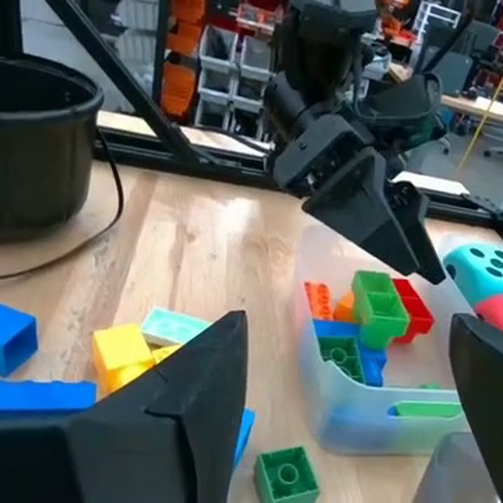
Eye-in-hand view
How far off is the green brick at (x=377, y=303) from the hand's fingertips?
26.0 centimeters.
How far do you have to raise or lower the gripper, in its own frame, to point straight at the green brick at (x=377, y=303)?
Down by 11.0 centimeters.
